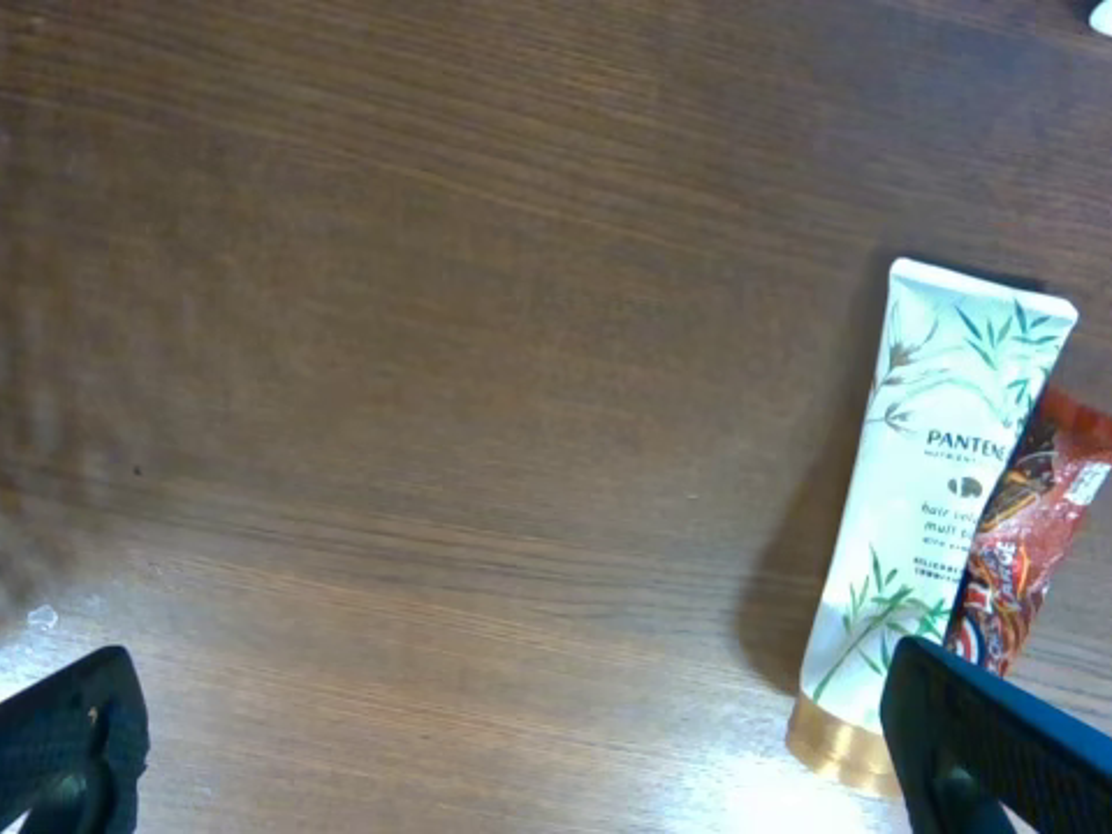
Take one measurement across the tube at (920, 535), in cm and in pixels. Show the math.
Real size ~ 21.2 cm
Endpoints: (856, 785), (986, 281)
Size in the image = sqrt((986 - 856)**2 + (785 - 281)**2) = 520 px
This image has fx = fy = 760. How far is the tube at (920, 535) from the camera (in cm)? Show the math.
Depth = focal length * real size / size in the image = 760 * 21.2 / 520 = 31.0 cm
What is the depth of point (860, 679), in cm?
31.2
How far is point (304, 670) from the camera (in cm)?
34.8
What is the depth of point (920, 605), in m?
0.306
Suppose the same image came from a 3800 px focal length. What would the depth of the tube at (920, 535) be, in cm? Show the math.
Depth = focal length * real size / size in the image = 3800 * 21.2 / 520 = 154.9 cm
